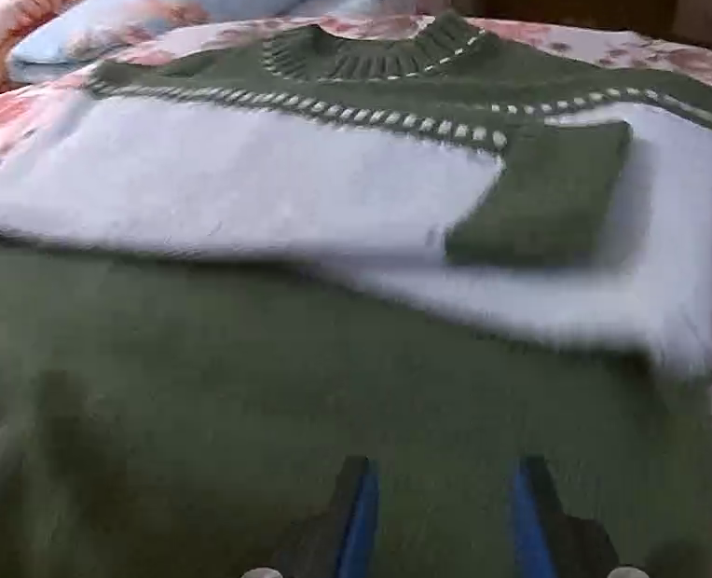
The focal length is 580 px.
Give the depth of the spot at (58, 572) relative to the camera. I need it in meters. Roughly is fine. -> 0.15 meters
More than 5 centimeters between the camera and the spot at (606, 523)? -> yes
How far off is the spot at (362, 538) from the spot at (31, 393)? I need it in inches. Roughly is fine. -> 7 inches
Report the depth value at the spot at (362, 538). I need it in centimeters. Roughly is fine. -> 9 centimeters
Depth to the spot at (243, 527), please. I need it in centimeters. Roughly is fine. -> 15 centimeters
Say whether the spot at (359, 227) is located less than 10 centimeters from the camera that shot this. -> no
